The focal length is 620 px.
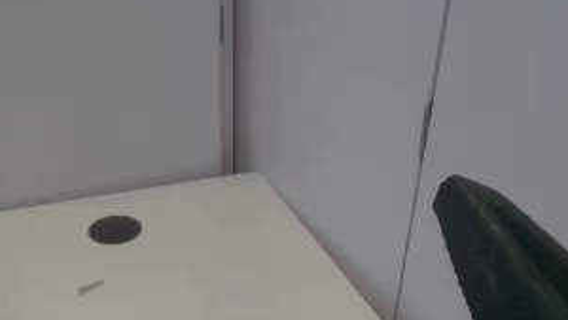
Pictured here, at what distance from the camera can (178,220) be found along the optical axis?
2.237 ft

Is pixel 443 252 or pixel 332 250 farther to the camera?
pixel 332 250

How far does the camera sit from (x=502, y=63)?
420 millimetres

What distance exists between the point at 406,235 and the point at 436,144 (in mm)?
89

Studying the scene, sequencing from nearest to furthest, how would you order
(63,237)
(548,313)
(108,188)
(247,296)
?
(548,313) → (247,296) → (63,237) → (108,188)

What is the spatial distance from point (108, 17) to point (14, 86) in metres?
0.13

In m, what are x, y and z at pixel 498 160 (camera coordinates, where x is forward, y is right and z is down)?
(0.434, 0.136, 0.002)

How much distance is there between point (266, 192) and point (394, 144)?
24.9 cm

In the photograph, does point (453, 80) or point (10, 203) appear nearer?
point (453, 80)

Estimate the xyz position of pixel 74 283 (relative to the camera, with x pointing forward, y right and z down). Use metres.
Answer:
(0.569, -0.203, 0.120)

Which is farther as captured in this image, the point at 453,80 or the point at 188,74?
the point at 188,74

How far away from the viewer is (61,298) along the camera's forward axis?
54.7 centimetres

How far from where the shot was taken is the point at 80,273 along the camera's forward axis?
583mm

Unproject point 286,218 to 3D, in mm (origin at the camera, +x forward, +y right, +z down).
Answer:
(697, 1, 66)

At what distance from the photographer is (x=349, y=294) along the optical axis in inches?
22.85

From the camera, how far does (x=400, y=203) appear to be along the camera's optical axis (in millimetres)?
537

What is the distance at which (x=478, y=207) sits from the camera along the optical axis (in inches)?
4.60

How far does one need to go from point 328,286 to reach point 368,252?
0.05 m

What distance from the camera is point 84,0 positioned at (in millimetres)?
639

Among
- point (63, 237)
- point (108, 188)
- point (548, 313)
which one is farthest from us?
point (108, 188)

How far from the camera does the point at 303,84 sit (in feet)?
2.13

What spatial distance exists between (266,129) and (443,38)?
12.55 inches

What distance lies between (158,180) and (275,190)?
0.475ft
